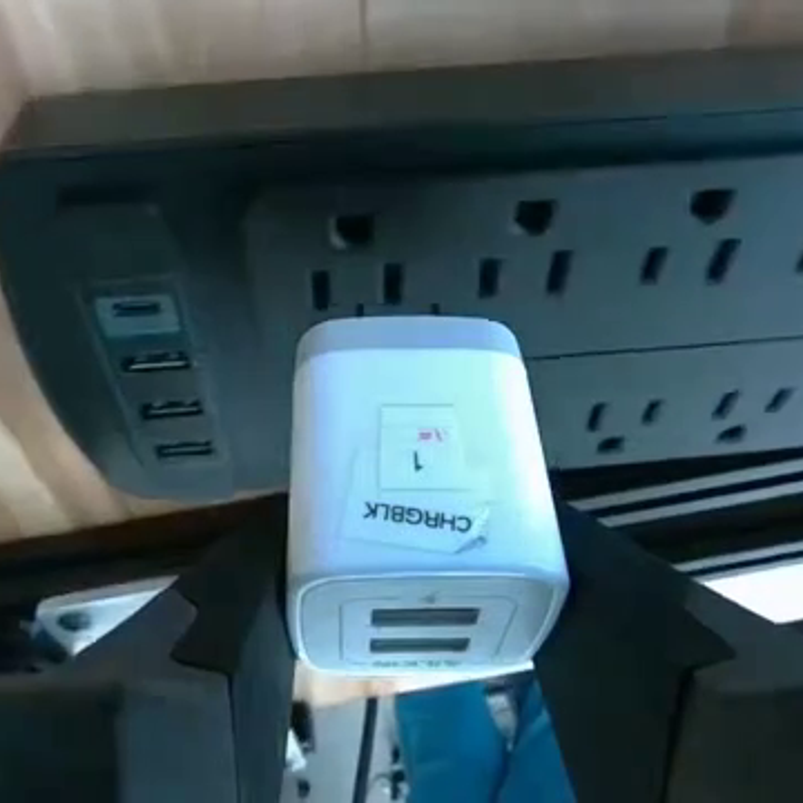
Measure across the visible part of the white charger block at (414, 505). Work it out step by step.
Real span ≈ 3.1 cm
Edges: (291, 505), (554, 505)
Span in pixels = 554 − 291 = 263 px
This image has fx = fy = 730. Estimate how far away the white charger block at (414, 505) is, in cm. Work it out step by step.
Depth = focal length × real span / span in pixels = 730 × 3.1 / 263 = 8.6 cm
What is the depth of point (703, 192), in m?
0.13
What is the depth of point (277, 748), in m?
0.08
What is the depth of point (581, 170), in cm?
12.3
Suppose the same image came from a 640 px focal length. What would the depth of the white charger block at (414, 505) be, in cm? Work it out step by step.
Depth = focal length × real span / span in pixels = 640 × 3.1 / 263 = 7.5 cm
